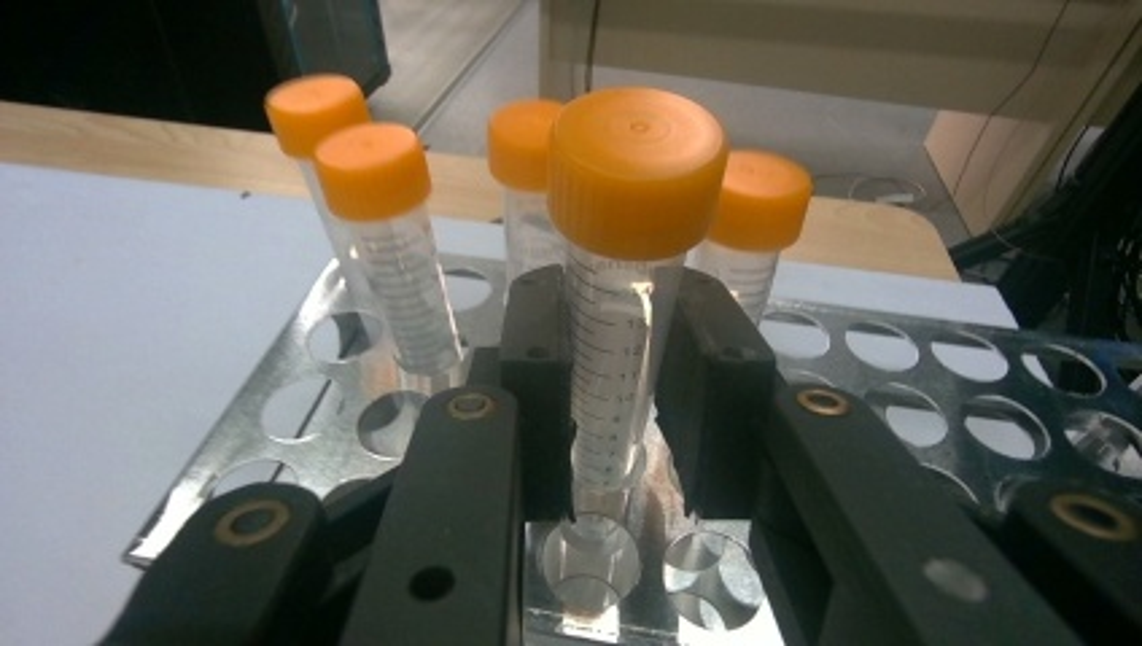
> Is the orange cap seen at [370, 160]'s width bigger than 30 mm?
1: No 2: Yes
1
> Quick one: depth of the orange cap seen at [370, 160]?
1: 207 mm 2: 106 mm
2
